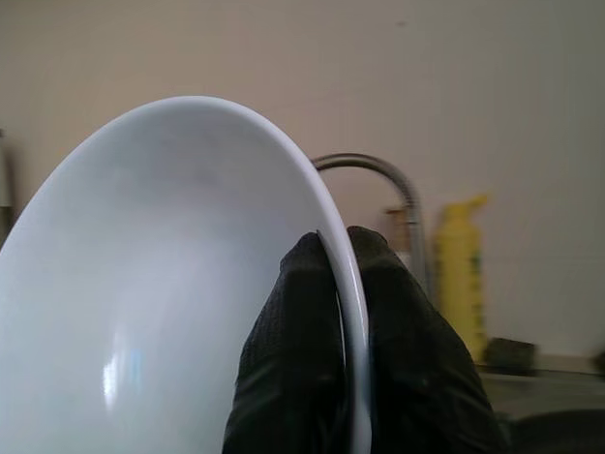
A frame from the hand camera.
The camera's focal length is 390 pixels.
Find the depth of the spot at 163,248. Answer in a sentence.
The spot at 163,248 appears at a camera distance of 14.7 centimetres.
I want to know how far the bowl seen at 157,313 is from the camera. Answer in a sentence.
Judging by eye, the bowl seen at 157,313 is 14.7 centimetres from the camera.
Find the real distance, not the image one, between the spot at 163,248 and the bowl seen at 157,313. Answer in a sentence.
A straight line from the spot at 163,248 to the bowl seen at 157,313 would be 2.4 centimetres long.
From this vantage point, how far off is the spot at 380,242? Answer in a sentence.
The distance from the camera to the spot at 380,242 is 8.2 centimetres.
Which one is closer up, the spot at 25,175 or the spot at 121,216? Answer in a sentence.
The spot at 25,175 and the spot at 121,216 differ in depth, and the closer of them is the spot at 121,216.
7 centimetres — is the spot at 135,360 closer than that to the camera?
No
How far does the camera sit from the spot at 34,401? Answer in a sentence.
The spot at 34,401 is at a depth of 13.7 centimetres.
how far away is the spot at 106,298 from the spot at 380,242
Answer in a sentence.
Taking depth into account, the spot at 380,242 and the spot at 106,298 are 11.5 centimetres apart.
